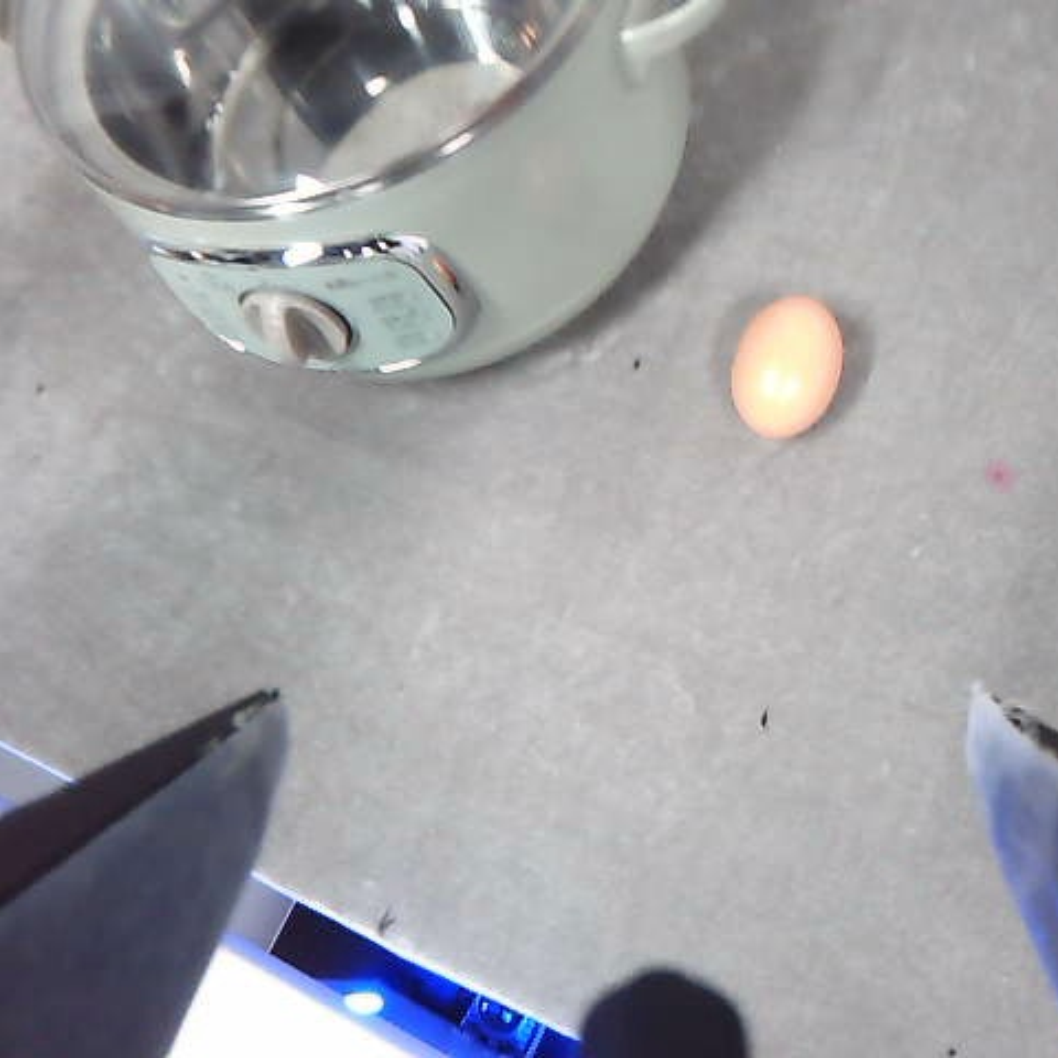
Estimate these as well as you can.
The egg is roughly 44 millimeters across.
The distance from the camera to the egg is 384 millimeters.
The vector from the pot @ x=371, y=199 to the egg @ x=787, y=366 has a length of 162 millimeters.
